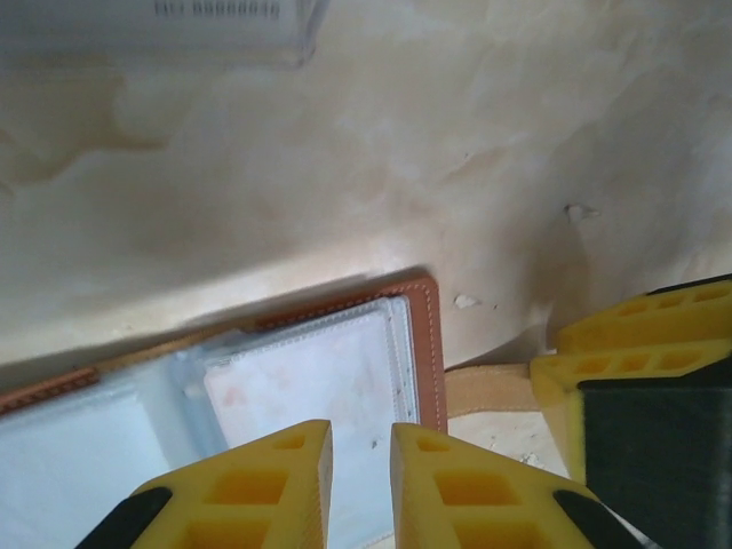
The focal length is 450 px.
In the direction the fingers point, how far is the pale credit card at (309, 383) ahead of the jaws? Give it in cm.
3.6cm

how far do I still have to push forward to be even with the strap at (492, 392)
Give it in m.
0.069m

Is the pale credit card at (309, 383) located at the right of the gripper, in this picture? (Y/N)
N

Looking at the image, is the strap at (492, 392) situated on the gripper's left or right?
right

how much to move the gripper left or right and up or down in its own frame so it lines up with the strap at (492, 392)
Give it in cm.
5.1cm to the right, then 4.5cm down

